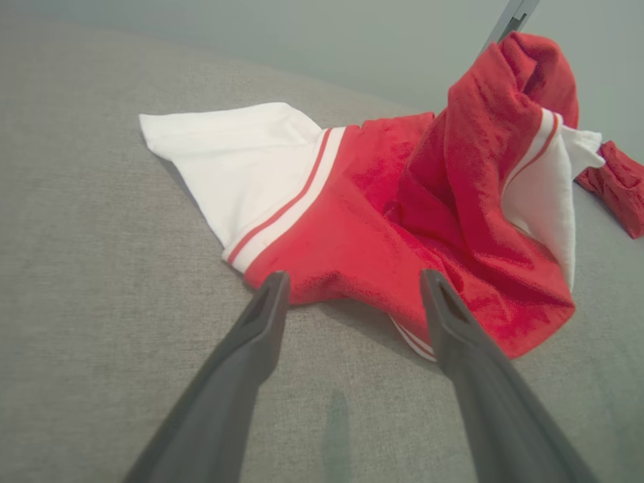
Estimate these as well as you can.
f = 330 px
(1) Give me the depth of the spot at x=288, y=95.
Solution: approximately 33.3 cm
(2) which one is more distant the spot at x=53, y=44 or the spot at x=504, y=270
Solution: the spot at x=53, y=44
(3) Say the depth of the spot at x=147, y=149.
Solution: approximately 21.7 cm
